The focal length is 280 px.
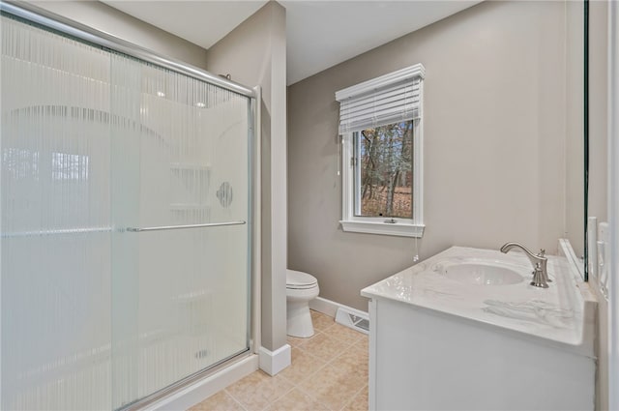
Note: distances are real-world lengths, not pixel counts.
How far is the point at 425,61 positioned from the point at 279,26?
107cm

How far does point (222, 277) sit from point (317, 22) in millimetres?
1874

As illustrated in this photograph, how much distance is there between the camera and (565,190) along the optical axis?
1.52 m

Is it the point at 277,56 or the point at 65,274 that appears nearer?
the point at 65,274

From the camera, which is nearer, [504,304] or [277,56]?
[504,304]

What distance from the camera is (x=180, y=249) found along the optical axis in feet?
4.89

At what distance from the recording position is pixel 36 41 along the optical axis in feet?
3.46

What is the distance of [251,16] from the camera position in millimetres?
1918

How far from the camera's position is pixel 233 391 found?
1592 millimetres

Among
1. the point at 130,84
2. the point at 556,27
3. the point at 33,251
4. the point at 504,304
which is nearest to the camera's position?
the point at 504,304

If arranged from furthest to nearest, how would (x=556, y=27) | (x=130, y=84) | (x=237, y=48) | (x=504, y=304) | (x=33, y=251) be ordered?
(x=237, y=48) → (x=556, y=27) → (x=130, y=84) → (x=33, y=251) → (x=504, y=304)

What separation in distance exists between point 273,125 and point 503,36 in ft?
4.98

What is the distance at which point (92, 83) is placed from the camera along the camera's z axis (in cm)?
118

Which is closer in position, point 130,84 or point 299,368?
point 130,84

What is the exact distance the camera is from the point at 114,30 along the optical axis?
75.1 inches

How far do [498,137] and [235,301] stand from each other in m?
1.93

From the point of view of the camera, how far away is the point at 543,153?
1.59 meters

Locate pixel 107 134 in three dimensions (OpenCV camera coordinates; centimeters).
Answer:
(-88, -31, 123)

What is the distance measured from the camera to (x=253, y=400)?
59.6 inches

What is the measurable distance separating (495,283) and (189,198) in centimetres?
167

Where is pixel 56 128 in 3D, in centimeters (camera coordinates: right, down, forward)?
(-99, -30, 110)

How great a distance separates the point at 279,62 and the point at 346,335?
2.08 metres

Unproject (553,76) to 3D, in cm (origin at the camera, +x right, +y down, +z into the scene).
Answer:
(136, -71, 156)
